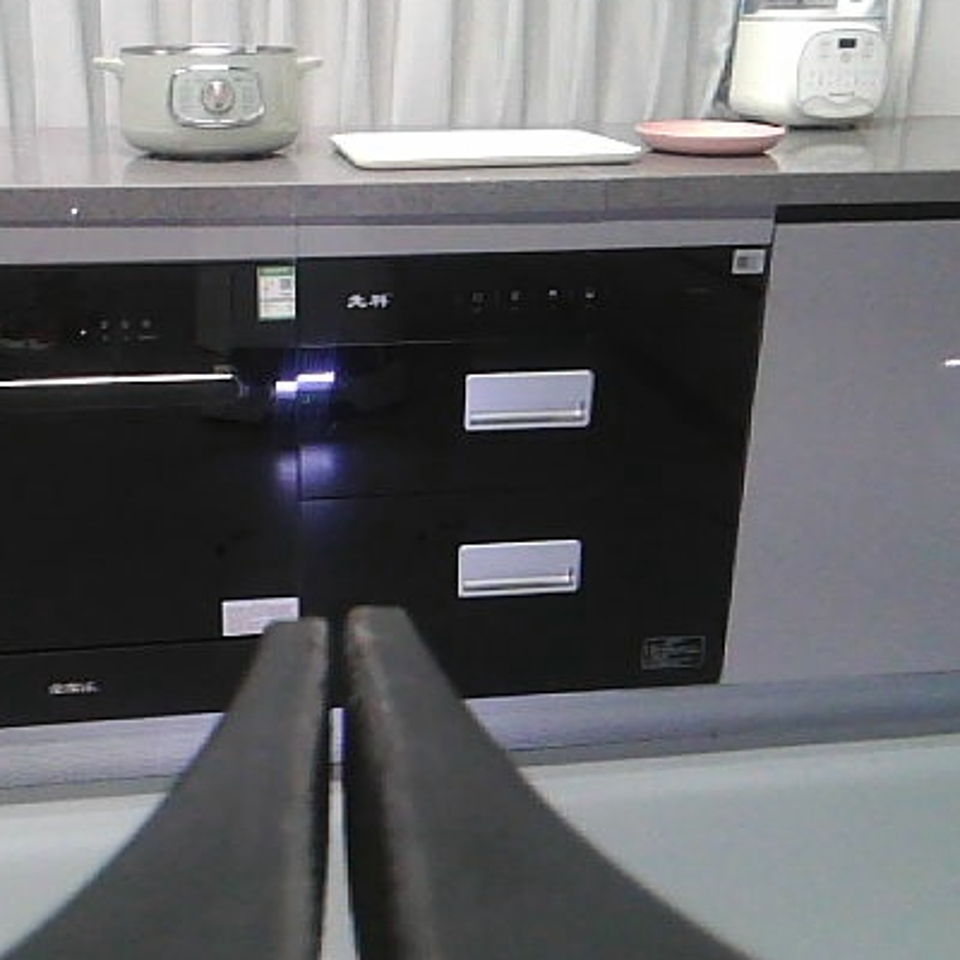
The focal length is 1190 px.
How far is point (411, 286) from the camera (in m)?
1.429
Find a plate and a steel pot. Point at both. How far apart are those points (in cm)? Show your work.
Plate: at (694, 138), depth ~ 156.1 cm
Steel pot: at (198, 102), depth ~ 148.3 cm
Offset across the image ~ 64.2 cm
Depth offset = 156.1 - 148.3 = 7.8 cm
Distance = sqrt(offset across the image**2 + depth offset**2) = sqrt(64.2**2 + 7.8**2) = 64.7 cm
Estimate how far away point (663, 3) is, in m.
1.957
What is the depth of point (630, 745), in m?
1.688
